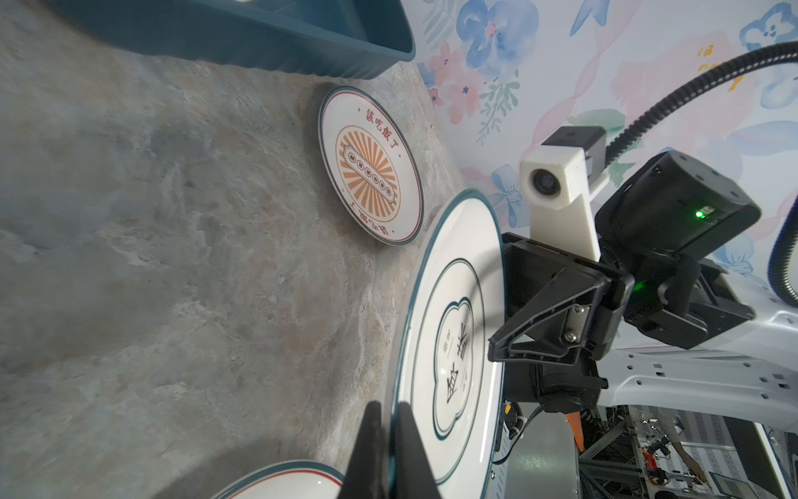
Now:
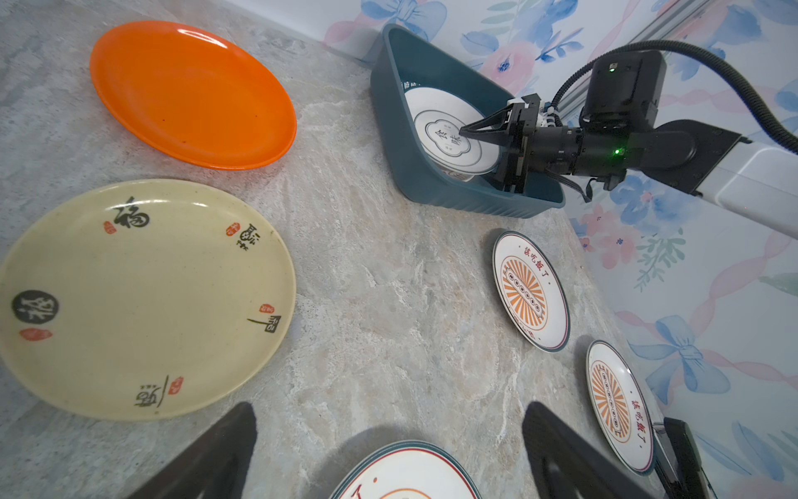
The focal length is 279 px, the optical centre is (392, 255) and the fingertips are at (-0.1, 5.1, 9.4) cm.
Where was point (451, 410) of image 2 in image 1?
[286, 384]
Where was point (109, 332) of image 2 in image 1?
out of view
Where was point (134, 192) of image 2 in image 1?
out of view
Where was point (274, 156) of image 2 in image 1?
out of view
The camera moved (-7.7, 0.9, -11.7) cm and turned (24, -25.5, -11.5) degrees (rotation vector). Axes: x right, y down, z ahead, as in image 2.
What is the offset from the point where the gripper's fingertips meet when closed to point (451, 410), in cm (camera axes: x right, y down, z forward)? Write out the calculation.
Match in image 1: (286, 384)
Lens distortion: small
With the camera's turn undone = (286, 384) rotated by (-24, 25.5, 11.5) degrees = (362, 527)
Parallax in y = 527 - 410 = 117 px
Pixels from centre = 527 - 255 = 272 px
Depth = (focal length · move down - pixels from centre · move ahead) / parallax = (279 · 0.9 - 272 · (-11.7)) / 117 = (251.1 - (-3182.4)) / 117 = 3433.5 / 117 = 29.3 cm
Right of the camera ≈ 6.2 cm
Down from the camera ≈ 15.1 cm
From the fingertips = (right, down, depth) - fingertips = (6.2, 15.1, 29.3) - (-0.1, 5.1, 9.4) = (6.3, 10.0, 19.9) cm
Between the fingers? no
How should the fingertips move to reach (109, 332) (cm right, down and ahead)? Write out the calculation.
Match in image 1: out of view, so can't triangulate
Estimated depth ≈ 17.2 cm
Right of the camera ≈ -17.5 cm
Down from the camera ≈ 4.4 cm
From the fingertips = (right, down, depth) - fingertips = (-17.5, 4.4, 17.2) - (-0.1, 5.1, 9.4) = (-17.4, -0.7, 7.8) cm
Between the fingers? no
